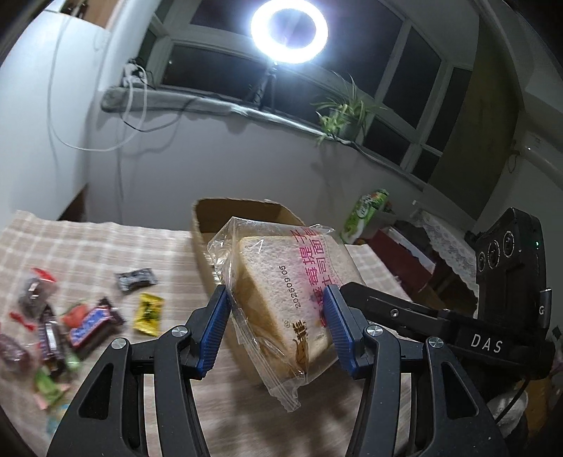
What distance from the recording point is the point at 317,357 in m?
0.100

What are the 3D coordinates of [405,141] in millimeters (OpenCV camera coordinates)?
(1243, -901, 1698)

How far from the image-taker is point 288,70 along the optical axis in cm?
110.6

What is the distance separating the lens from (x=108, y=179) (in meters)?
0.538

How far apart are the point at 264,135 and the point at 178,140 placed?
0.893 feet

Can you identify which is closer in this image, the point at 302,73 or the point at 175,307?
the point at 175,307

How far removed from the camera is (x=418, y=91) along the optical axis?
136.4 centimetres

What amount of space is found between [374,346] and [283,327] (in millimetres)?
46

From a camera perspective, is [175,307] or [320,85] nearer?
[175,307]

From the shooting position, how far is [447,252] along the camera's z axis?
0.919 m

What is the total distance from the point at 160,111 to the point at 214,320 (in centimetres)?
64.3

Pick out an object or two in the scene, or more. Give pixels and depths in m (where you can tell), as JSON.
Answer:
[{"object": "dark wrapper", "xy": [135, 279], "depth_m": 0.210}, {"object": "plant", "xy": [341, 115], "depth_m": 0.629}, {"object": "ring light", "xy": [289, 33]}, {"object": "yellow candy", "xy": [149, 314], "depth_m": 0.186}, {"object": "green can", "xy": [365, 214], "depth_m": 0.890}]

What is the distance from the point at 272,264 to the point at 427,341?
8.5 centimetres

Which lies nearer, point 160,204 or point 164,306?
point 164,306

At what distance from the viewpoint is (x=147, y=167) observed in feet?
1.879

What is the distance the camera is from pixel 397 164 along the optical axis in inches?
72.60

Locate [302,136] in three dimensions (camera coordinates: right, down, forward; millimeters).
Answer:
(84, -329, 679)

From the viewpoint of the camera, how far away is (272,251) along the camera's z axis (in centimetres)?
11.9
